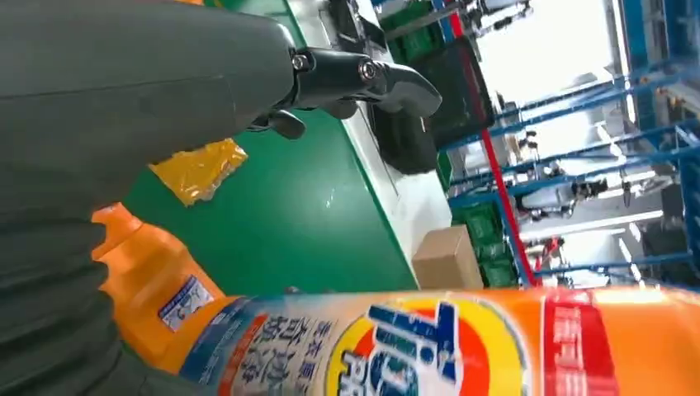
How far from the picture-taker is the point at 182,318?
291mm

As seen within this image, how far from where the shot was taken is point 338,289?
59.8 centimetres

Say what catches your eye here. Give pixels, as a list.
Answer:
- bottle (462,347)

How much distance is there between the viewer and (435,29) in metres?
2.064

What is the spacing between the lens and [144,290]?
0.894ft

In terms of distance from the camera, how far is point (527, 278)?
8.272 ft

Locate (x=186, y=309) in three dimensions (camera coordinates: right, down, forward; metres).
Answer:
(-0.142, 0.093, 0.295)

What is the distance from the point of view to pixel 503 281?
2659 mm

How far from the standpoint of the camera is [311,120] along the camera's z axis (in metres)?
0.650

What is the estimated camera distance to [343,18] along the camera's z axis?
77.3 cm
